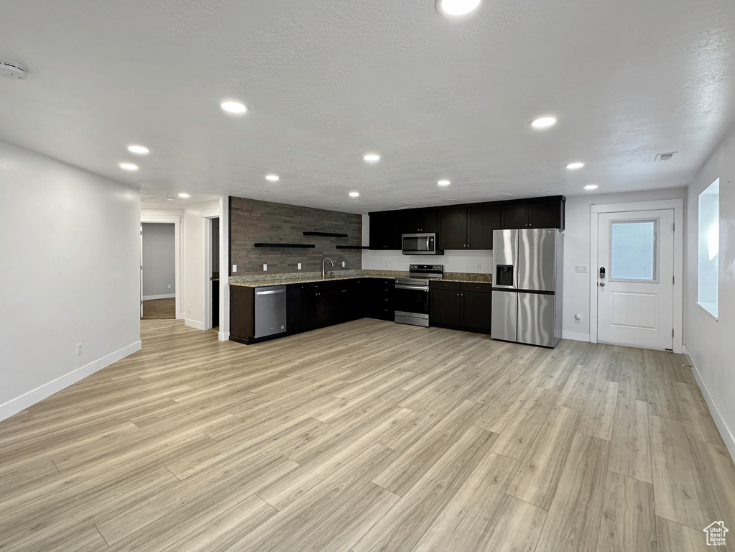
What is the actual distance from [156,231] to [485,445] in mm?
11019

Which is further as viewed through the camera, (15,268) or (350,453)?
(15,268)

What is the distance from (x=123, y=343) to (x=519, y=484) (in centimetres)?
503

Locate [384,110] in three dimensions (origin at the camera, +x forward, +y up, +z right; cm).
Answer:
(229, 109, 11)

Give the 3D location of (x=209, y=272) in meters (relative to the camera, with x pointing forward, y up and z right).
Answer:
(6.44, 0.07, -2.93)

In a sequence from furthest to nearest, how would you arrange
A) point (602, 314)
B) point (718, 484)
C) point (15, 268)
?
point (602, 314) → point (15, 268) → point (718, 484)

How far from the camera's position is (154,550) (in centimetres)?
164

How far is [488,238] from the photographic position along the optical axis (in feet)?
20.6

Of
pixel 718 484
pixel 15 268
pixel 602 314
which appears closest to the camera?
pixel 718 484

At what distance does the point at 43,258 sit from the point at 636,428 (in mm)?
5602

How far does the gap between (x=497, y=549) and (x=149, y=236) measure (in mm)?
11521

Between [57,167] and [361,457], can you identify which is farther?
[57,167]

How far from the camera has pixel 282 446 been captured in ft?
8.38

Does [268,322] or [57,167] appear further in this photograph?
[268,322]

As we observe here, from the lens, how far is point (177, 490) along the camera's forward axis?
2.07 m

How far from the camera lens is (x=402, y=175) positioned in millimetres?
4141

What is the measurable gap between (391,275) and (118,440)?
6071 millimetres

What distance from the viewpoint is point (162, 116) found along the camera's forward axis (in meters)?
2.38

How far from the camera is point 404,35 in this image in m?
1.50

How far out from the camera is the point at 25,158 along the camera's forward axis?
3166 mm

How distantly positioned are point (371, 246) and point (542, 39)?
652 centimetres

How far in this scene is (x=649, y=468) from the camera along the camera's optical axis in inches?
91.4

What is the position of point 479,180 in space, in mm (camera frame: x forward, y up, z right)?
(4426, 1213, 1428)
